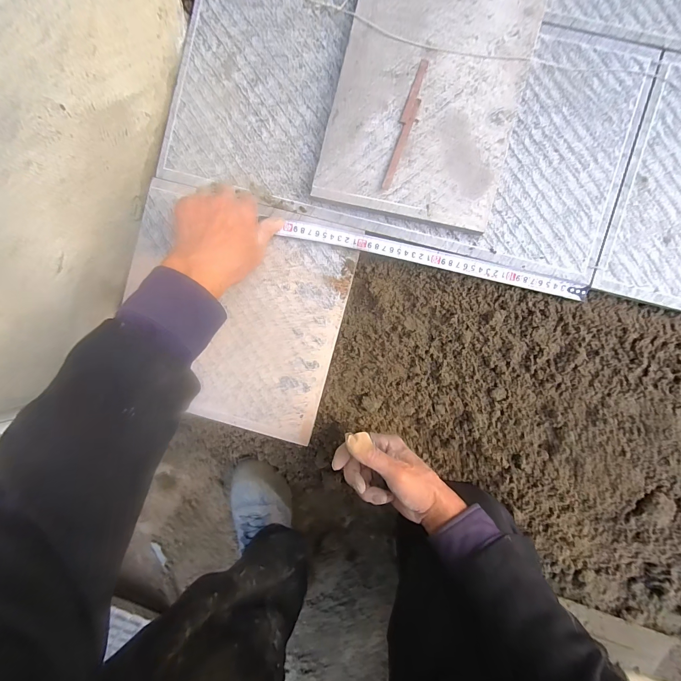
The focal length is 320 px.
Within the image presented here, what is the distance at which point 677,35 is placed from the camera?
1.296 ft

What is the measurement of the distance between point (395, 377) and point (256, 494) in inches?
11.43

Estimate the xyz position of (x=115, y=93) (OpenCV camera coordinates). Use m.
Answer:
(-0.249, -0.273, 0.357)

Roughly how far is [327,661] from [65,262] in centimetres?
78.1

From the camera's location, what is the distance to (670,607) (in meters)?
0.550

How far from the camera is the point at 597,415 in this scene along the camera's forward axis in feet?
1.408

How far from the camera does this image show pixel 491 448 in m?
0.440

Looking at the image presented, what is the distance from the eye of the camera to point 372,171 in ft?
1.337

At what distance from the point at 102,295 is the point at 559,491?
0.662 m

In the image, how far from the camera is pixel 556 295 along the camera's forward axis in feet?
1.409

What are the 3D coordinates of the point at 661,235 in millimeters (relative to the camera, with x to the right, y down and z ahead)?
(406, -133, 410)

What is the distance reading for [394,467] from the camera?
357 millimetres

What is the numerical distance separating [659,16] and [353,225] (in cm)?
44.7

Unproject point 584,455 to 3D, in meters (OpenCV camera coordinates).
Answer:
(0.327, 0.155, 0.434)

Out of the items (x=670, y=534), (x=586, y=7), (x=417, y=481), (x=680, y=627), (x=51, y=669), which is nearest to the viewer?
(x=51, y=669)

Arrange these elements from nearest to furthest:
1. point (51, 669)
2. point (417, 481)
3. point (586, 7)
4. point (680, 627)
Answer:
point (51, 669)
point (417, 481)
point (586, 7)
point (680, 627)

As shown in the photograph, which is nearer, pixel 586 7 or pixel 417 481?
pixel 417 481

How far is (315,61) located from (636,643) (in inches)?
40.88

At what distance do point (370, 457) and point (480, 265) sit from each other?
0.283m

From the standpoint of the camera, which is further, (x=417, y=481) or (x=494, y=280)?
(x=494, y=280)

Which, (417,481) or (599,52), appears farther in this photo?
(599,52)

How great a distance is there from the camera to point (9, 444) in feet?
0.703

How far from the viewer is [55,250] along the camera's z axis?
340 millimetres
